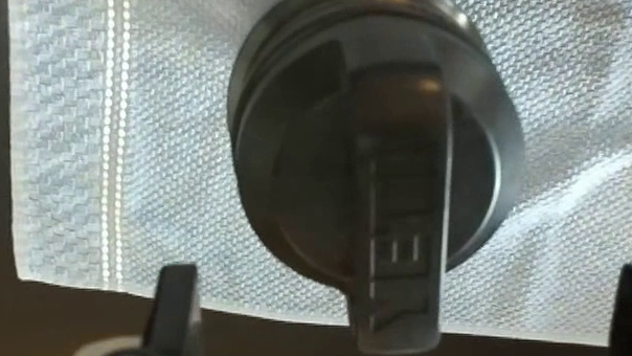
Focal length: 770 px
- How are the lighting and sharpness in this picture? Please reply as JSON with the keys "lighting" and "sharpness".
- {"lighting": "uneven, with bright shine on the white material and dark shadowy areas elsewhere", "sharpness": "somewhat soft and grainy, though the main shapes are clear"}
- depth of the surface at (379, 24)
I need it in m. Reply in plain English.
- From the lens, the surface at (379, 24) is about 0.190m away.
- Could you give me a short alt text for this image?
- A dark round lid with a raised handle rests over a white textured sheet, with dark gripper tips at the lower edge.
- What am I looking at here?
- This is a close-up from above of a dark, round lid with raised lettering on its handle, set against a shiny white textured sheet on a brown surface, with parts of a gripper showing near the bottom.
